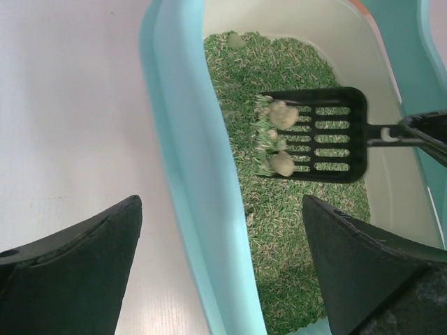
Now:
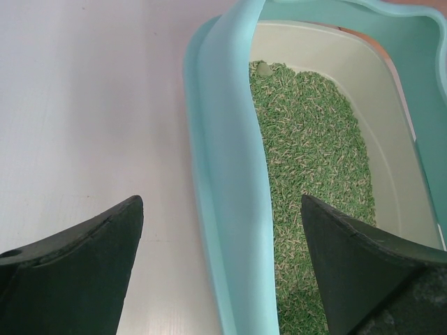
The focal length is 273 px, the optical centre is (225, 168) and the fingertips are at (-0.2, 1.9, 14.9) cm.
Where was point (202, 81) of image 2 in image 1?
[160, 63]
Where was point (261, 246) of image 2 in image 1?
[236, 240]
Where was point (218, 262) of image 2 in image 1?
[196, 255]
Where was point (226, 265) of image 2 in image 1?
[204, 257]
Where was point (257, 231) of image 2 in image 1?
[230, 227]
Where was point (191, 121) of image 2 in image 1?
[154, 109]
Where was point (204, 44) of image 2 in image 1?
[158, 18]
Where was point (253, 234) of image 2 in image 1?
[227, 230]
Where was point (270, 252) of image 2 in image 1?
[245, 245]
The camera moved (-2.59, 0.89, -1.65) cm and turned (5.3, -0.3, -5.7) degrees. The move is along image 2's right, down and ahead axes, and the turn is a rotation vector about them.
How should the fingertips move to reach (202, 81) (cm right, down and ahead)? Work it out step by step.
Same point in image 1: (160, 63)
Lens distortion: small
Without the rotation = (160, 63) rotated by (-5.3, 0.3, 5.7) degrees = (173, 86)
Shift in x = 173 − 202 = -29 px
Pixels from centre = 173 − 225 = -52 px
Depth = (focal length × move right − pixels from centre × move ahead) ÷ shift = (273 × (-2.59) − (-52) × (-1.65)) ÷ (-29) = (-707.07 − 85.8) ÷ (-29) = -792.87 ÷ (-29) = 27.3 cm
Right of the camera = (x − centre x) × depth ÷ focal length = (202 − 225) × 27.3 ÷ 273 = -2.3 cm
Down from the camera = (y − centre y) × depth ÷ focal length = (81 − 168) × 27.3 ÷ 273 = -8.7 cm
From the fingertips = (right, down, depth) − fingertips = (-2.3, -8.7, 27.3) − (-0.2, 1.9, 14.9) = (-2.1, -10.6, 12.4) cm
Would the fingertips close on that exact spot? no
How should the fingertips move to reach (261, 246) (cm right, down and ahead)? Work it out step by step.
Same point in image 1: (236, 240)
Lens distortion: small
Without the rotation = (236, 240) rotated by (-5.3, 0.3, 5.7) degrees = (229, 269)
Shift in x = 229 − 261 = -32 px
Pixels from centre = 229 − 225 = 4 px
Depth = (focal length × move right − pixels from centre × move ahead) ÷ shift = (273 × (-2.59) − 4 × (-1.65)) ÷ (-32) = (-707.07 − (-6.6)) ÷ (-32) = -700.47 ÷ (-32) = 21.9 cm
Right of the camera = (x − centre x) × depth ÷ focal length = (261 − 225) × 21.9 ÷ 273 = 2.9 cm
Down from the camera = (y − centre y) × depth ÷ focal length = (246 − 168) × 21.9 ÷ 273 = 6.3 cm
From the fingertips = (right, down, depth) − fingertips = (2.9, 6.3, 21.9) − (-0.2, 1.9, 14.9) = (3.1, 4.4, 7.0) cm
Would the fingertips close on that exact spot? no
